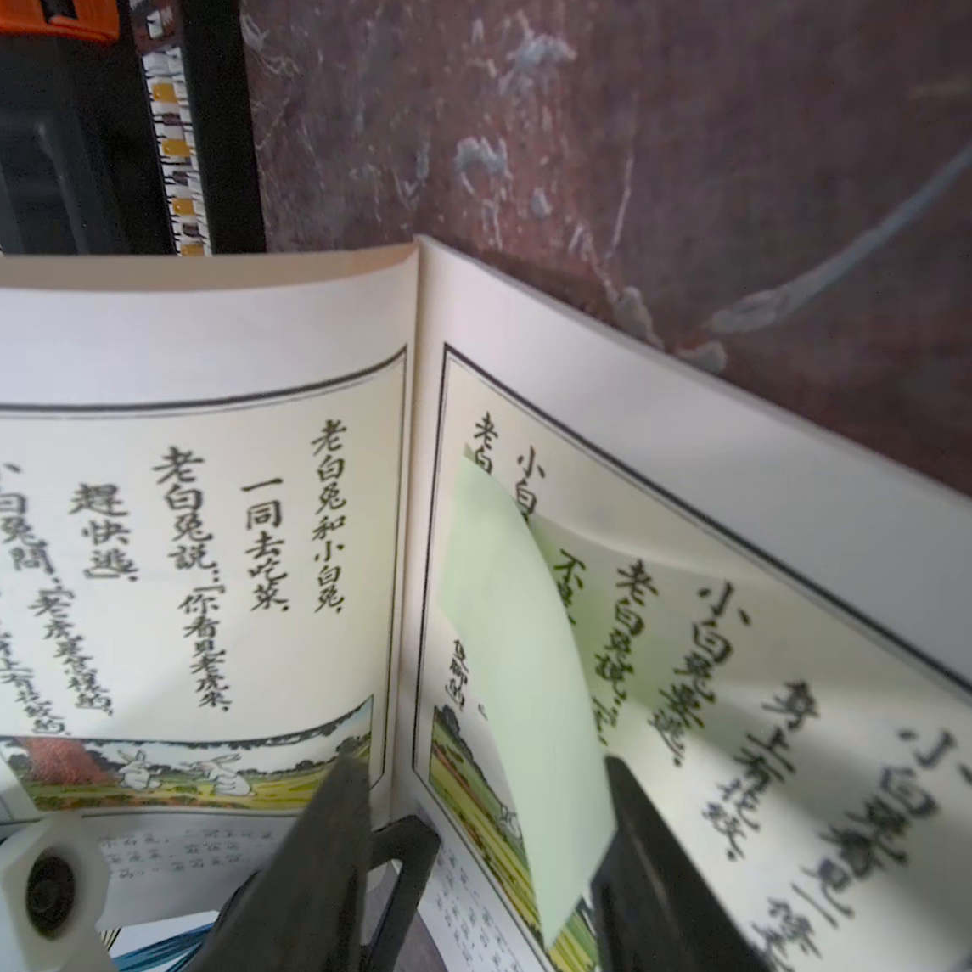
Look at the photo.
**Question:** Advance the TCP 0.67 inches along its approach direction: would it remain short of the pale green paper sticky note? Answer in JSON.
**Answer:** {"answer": true}

